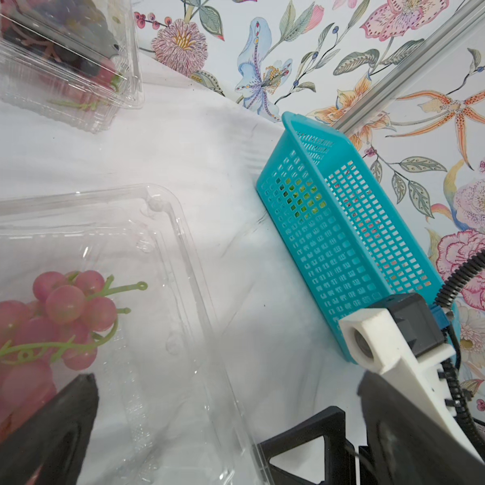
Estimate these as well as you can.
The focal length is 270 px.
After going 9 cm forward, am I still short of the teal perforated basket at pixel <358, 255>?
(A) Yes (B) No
A
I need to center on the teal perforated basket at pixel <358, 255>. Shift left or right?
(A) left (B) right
B
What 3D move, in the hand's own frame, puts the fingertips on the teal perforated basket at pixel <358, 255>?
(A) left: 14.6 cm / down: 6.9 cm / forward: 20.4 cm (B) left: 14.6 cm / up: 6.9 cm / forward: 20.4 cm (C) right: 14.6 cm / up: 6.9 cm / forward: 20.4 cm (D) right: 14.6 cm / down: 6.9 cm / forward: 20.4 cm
D
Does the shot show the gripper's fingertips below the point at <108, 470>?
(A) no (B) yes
A
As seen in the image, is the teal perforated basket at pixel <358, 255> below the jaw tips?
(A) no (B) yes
A
